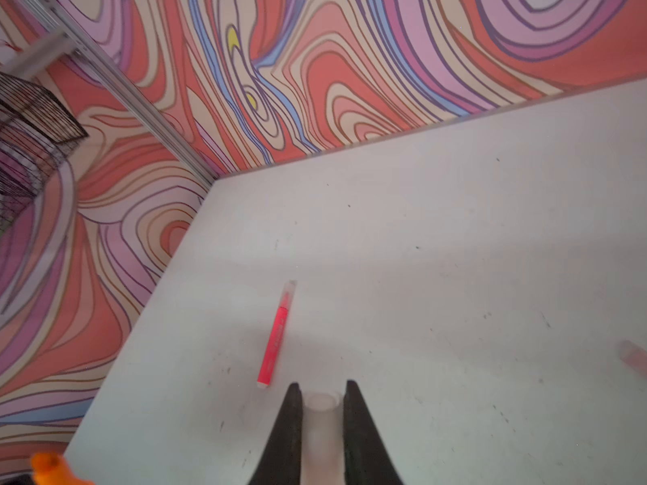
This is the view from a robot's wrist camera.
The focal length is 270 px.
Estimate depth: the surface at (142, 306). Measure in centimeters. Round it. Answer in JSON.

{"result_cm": 63}

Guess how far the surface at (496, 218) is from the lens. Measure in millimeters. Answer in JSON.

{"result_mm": 335}

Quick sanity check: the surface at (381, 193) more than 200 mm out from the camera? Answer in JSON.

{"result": true}

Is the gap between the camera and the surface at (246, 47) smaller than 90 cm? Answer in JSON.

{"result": true}

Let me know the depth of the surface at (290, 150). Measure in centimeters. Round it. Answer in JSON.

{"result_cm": 64}

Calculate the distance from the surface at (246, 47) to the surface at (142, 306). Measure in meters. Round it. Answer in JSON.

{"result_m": 0.56}

